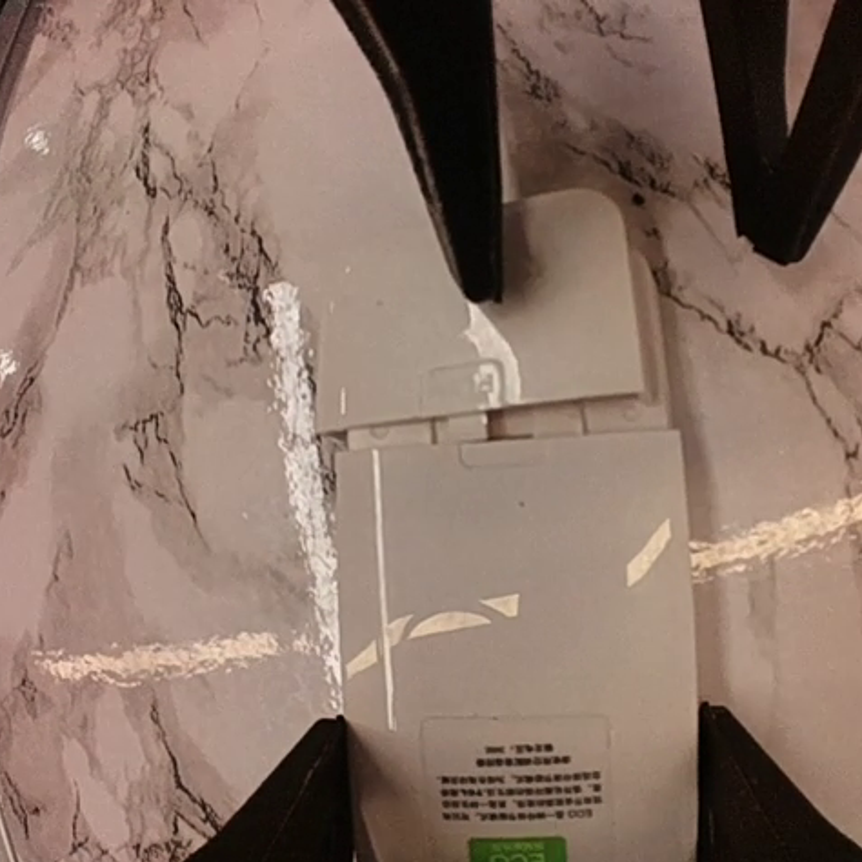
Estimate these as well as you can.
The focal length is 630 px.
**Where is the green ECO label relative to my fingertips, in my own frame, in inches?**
0.2 inches to the left, 0.2 inches down, 0.7 inches back.

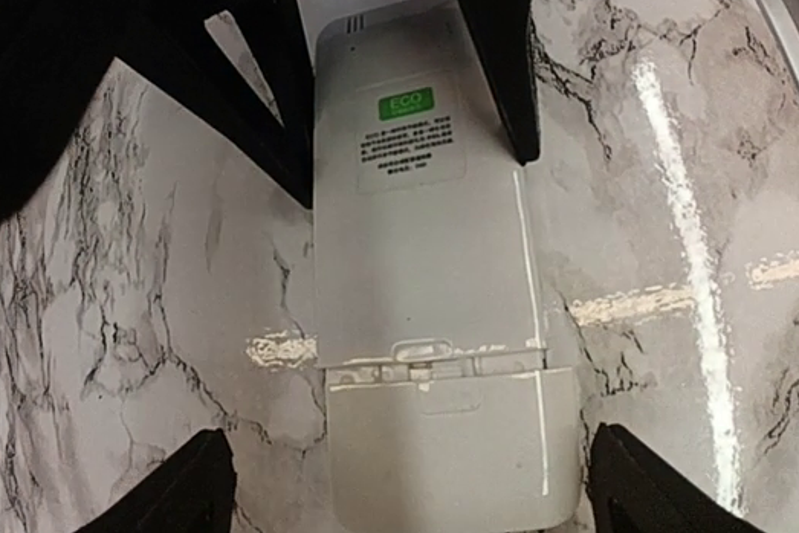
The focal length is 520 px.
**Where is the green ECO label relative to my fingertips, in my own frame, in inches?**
0.0 inches to the right, 2.1 inches up, 2.6 inches forward.

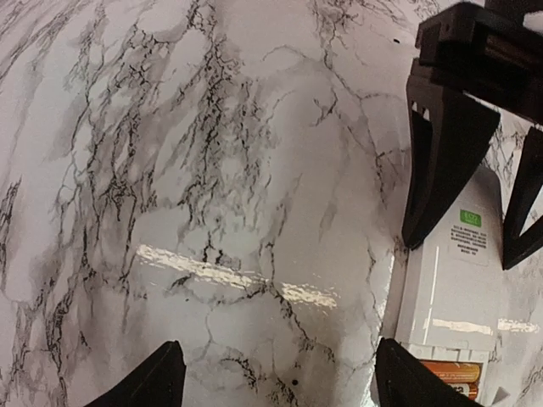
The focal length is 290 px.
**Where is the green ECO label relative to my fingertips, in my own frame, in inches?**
3.8 inches to the right, 1.3 inches up, 1.8 inches forward.

